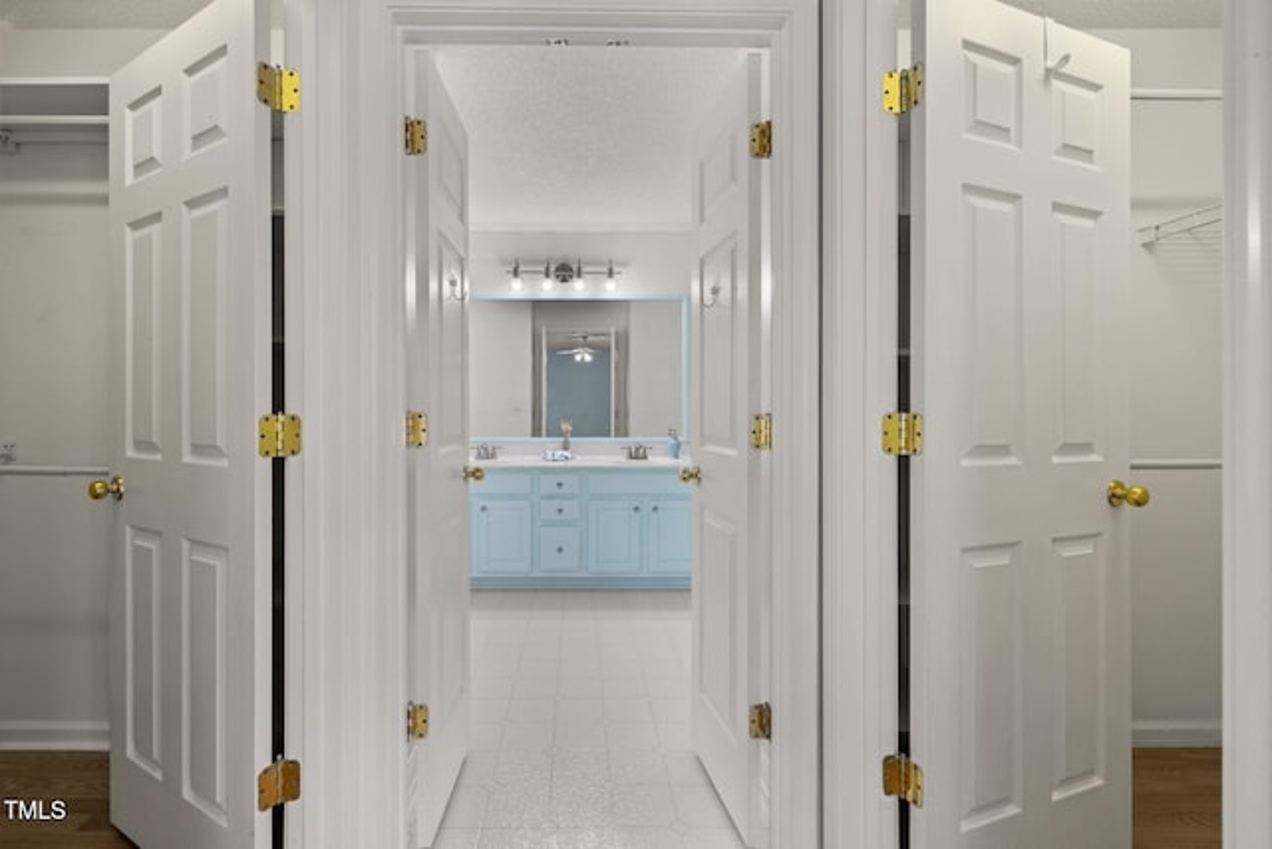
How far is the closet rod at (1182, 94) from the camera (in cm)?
199.0
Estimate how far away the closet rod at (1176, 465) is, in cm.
243.9
